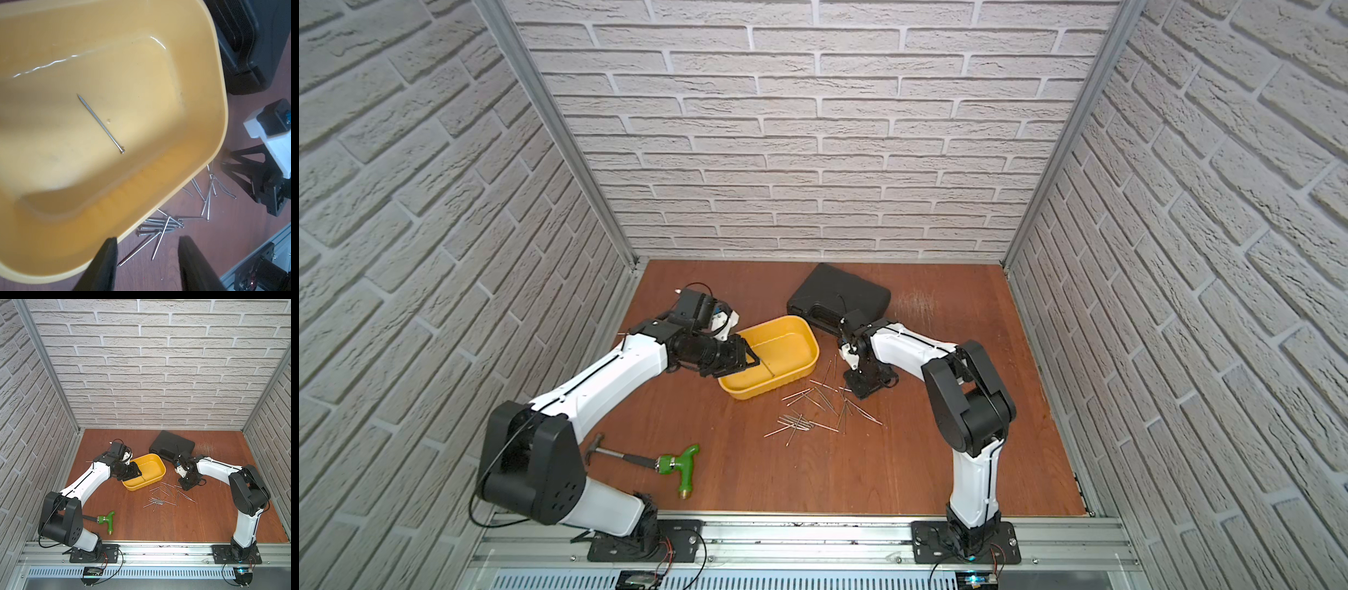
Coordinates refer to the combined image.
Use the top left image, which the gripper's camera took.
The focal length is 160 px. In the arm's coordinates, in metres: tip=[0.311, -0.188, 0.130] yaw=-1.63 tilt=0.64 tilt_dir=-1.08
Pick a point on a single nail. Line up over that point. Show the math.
Single nail: pixel (100, 123)
Spot straight below the gripper: (97, 183)
Offset right in the image: about 0.005 m
Offset up in the image: about 0.063 m
Image right, in the arm's axes = (cos(yaw), sin(yaw)) = (cos(-1.63), sin(-1.63)) = (-0.059, -0.998)
Image up, in the arm's axes = (-sin(yaw), cos(yaw)) = (0.998, -0.059)
Move = offset right * image right + offset up * image up = 0.005 * (-0.059, -0.998) + 0.063 * (0.998, -0.059) = (0.063, -0.009) m
New position = tip + move = (0.311, -0.188) + (0.063, -0.009) = (0.374, -0.197) m
Distance to move = sqrt(0.063^2 + (-0.009)^2) = 0.064 m
Already lined up (within 0.02 m)? 0.064 >= 0.02, so no
